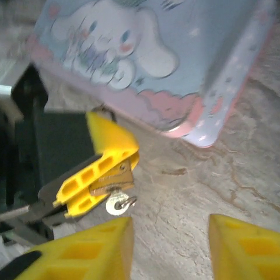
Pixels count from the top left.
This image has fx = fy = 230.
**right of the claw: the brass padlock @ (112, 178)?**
No.

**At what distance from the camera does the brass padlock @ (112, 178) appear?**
It's roughly 5.9 in from the lens.

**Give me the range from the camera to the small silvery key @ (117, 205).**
6.8 in from the camera.

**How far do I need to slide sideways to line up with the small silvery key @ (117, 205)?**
1.6 in to the left, approximately.

